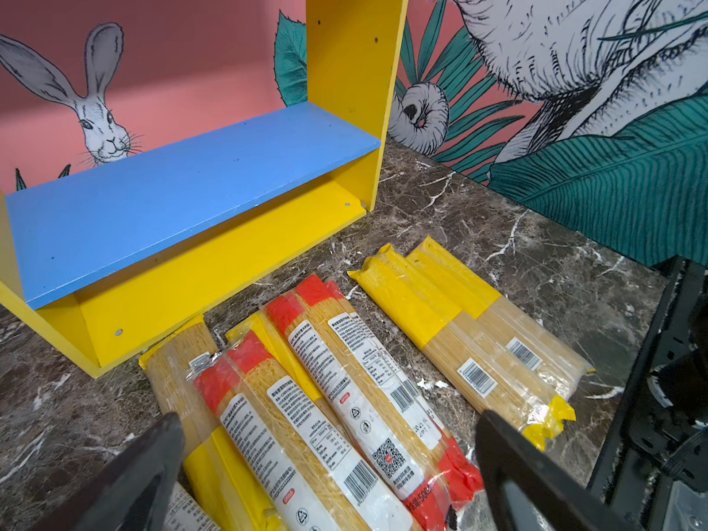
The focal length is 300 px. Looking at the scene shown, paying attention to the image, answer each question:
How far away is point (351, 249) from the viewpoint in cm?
53.4

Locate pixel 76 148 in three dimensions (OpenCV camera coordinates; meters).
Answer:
(-0.446, -0.176, 0.433)

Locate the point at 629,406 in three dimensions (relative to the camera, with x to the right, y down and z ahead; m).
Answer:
(0.335, 0.161, 0.401)

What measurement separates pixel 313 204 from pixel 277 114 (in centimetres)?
16.8

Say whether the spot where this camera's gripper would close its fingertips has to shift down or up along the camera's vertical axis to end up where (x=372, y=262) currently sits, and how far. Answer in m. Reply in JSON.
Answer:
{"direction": "up", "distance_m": 0.054}

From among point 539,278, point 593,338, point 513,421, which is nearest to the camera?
point 513,421

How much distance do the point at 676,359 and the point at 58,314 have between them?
0.77m

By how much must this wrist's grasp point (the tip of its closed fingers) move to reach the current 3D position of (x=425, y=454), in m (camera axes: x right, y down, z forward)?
(0.073, 0.116, 0.192)

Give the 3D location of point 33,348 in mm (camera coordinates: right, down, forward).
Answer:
(-424, 104, 358)

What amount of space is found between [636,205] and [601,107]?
18.2cm

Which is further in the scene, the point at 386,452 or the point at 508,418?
the point at 508,418

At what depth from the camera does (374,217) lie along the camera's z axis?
0.60 meters

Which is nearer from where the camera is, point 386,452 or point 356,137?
point 386,452

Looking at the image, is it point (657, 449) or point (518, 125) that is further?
point (518, 125)

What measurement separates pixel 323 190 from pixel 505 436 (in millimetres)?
578

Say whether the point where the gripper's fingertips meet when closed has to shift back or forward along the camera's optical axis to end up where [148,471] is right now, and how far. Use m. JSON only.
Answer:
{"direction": "back", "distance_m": 0.022}

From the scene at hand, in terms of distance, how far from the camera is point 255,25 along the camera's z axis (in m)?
0.54

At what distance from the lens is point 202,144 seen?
17.61 inches

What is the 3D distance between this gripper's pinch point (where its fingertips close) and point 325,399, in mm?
258

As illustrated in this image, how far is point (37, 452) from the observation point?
0.960ft

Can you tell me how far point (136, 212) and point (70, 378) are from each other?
0.21m

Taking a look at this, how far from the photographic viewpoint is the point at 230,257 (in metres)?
0.48

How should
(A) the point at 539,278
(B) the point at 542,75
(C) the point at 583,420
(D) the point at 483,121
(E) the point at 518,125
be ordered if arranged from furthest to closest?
(D) the point at 483,121 → (E) the point at 518,125 → (B) the point at 542,75 → (A) the point at 539,278 → (C) the point at 583,420

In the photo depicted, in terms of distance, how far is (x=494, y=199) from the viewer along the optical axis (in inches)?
26.26

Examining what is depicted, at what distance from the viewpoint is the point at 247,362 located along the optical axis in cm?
32.1

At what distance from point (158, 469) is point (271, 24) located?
707 millimetres

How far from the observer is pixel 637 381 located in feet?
1.40
